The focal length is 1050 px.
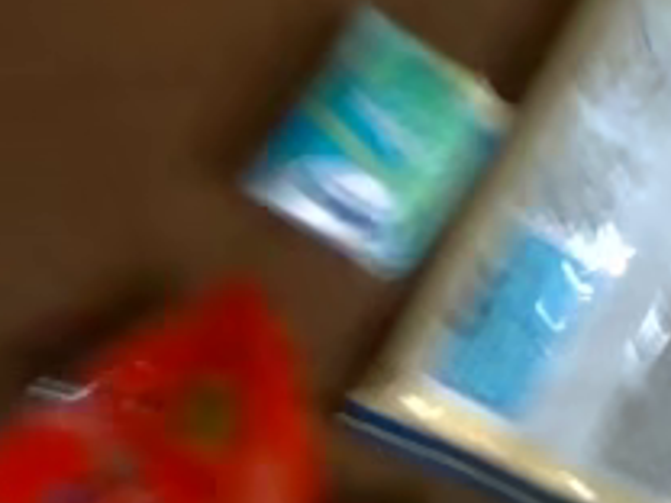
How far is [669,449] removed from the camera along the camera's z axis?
365mm

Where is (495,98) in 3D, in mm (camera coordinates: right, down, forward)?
(56, -53, 358)

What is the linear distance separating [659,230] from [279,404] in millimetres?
145

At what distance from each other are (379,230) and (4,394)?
0.138 meters

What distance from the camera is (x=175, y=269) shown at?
1.228ft

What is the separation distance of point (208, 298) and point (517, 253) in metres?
0.105

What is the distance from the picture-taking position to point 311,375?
1.246 feet

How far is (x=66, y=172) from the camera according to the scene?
1.215ft

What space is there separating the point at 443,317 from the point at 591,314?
5.2cm

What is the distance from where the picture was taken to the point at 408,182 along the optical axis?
35.0cm

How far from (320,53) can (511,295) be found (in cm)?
10.9

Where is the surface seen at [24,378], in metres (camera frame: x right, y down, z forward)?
(-0.103, 0.043, 0.371)

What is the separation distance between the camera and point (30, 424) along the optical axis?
0.343 m

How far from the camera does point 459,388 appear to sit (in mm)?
362

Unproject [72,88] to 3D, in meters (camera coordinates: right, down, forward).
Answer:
(-0.088, -0.056, 0.370)

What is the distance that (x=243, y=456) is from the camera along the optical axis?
0.326m

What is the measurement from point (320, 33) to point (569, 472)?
179 millimetres

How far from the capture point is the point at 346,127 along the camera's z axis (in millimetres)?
347
